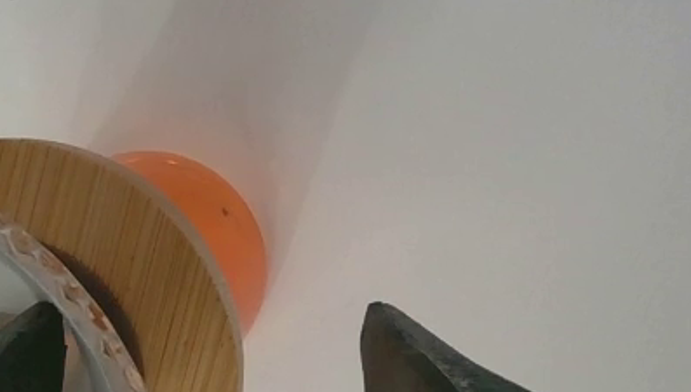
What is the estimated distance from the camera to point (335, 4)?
0.283 m

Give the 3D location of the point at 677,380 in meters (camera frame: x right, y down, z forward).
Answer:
(0.120, 0.068, 0.295)

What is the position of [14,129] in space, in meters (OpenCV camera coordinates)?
(-0.131, -0.027, 0.283)

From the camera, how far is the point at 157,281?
0.491 feet

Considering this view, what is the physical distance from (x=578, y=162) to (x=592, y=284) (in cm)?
4.5

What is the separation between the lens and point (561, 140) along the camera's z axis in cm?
28.8

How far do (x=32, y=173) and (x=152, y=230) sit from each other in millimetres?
28

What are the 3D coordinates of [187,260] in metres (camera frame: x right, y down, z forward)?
(-0.033, 0.013, 0.151)

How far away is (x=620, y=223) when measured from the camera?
11.45 inches

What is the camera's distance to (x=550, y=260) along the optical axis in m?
0.291

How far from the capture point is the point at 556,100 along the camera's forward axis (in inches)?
11.31

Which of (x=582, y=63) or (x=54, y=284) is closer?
(x=54, y=284)

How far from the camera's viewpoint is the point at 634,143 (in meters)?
0.289

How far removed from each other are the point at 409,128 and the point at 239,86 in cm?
6.6

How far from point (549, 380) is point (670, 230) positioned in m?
0.070

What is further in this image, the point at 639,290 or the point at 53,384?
the point at 639,290

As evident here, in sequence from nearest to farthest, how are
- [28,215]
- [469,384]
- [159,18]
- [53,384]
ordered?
[469,384], [53,384], [28,215], [159,18]

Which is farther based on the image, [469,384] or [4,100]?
[4,100]

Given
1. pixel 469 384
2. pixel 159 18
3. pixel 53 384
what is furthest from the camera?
pixel 159 18

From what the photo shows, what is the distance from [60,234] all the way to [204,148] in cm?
14.1

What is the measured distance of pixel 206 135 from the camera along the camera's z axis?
0.285m

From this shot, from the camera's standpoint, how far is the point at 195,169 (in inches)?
11.00

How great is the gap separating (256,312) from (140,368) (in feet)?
0.453
